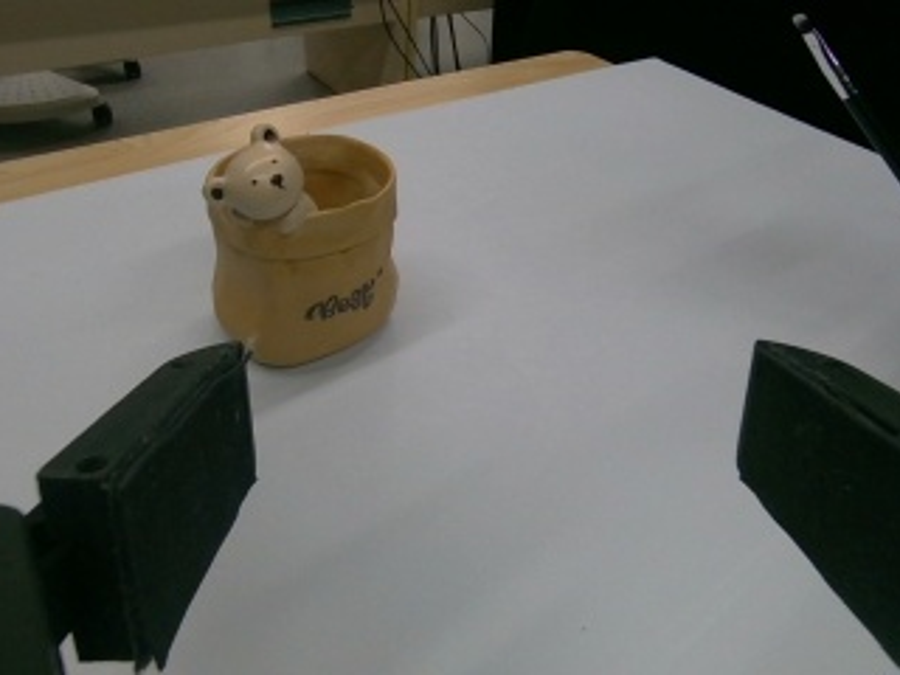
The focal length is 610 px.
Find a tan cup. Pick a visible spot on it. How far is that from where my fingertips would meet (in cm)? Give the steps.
Where the fingertips would meet: at (486, 378), depth: about 11.4 cm
Tan cup: at (307, 254), depth: about 24.0 cm
Ahead = object depth - fingertip depth = 24.0 - 11.4 = 12.6 cm
Right of the fingertips: about -5.9 cm
Down from the fingertips: about -4.0 cm
Straight-line distance = sqrt(ahead^2 + right^2 + down^2) = sqrt(12.6^2 + (-5.9)^2 + (-4.0)^2) = 14.5 cm
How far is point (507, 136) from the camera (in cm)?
47.1
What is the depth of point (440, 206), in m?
0.39
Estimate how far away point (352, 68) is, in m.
1.87
